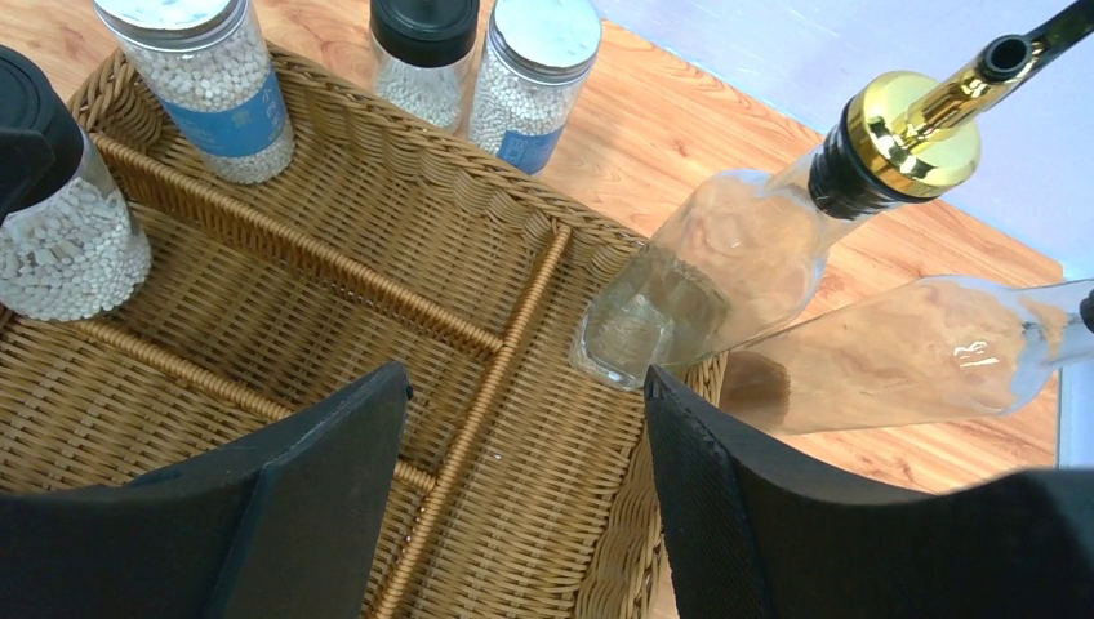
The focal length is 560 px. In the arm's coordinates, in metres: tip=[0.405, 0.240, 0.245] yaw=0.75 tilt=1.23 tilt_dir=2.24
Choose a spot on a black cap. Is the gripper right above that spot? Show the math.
Black cap: pixel (423, 29)
Spot straight below the gripper: (460, 443)
Gap right in the picture ≈ -0.039 m
Gap up in the picture ≈ 0.219 m
Picture right, in the arm's axes = (cos(yaw), sin(yaw)) = (cos(0.75), sin(0.75)) = (0.732, 0.682)
Picture up, in the arm's axes = (-sin(yaw), cos(yaw)) = (-0.682, 0.732)
Move = gap right × picture right + gap up × picture up = -0.039 × (0.732, 0.682) + 0.219 × (-0.682, 0.732) = (-0.178, 0.134) m
Target = tip + move = (0.405, 0.240) + (-0.178, 0.134) = (0.227, 0.374) m
Length of the move = √((-0.178)² + 0.134²) = 0.223 m
Lined up (within 0.02 m)? 0.223 ≥ 0.02, so no
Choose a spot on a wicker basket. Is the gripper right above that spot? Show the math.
Wicker basket: pixel (404, 254)
Spot straight below the gripper: (460, 443)
Gap right in the picture ≈ -0.040 m
Gap up in the picture ≈ 0.129 m
Picture right, in the arm's axes = (cos(yaw), sin(yaw)) = (cos(0.75), sin(0.75)) = (0.732, 0.682)
Picture up, in the arm's axes = (-sin(yaw), cos(yaw)) = (-0.682, 0.732)
Move = gap right × picture right + gap up × picture up = -0.040 × (0.732, 0.682) + 0.129 × (-0.682, 0.732) = (-0.117, 0.067) m
Target = tip + move = (0.405, 0.240) + (-0.117, 0.067) = (0.288, 0.307) m
Length of the move = √((-0.117)² + 0.067²) = 0.135 m
Lined up (within 0.02 m)? 0.135 ≥ 0.02, so no
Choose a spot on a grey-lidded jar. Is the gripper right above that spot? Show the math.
Grey-lidded jar: pixel (191, 41)
Spot straight below the gripper: (460, 443)
Gap right in the picture ≈ -0.130 m
Gap up in the picture ≈ 0.148 m
Picture right, in the arm's axes = (cos(yaw), sin(yaw)) = (cos(0.75), sin(0.75)) = (0.732, 0.682)
Picture up, in the arm's axes = (-sin(yaw), cos(yaw)) = (-0.682, 0.732)
Move = gap right × picture right + gap up × picture up = -0.130 × (0.732, 0.682) + 0.148 × (-0.682, 0.732) = (-0.196, 0.020) m
Target = tip + move = (0.405, 0.240) + (-0.196, 0.020) = (0.209, 0.260) m
Length of the move = √((-0.196)² + 0.020²) = 0.197 m
Lined up (within 0.02 m)? 0.197 ≥ 0.02, so no
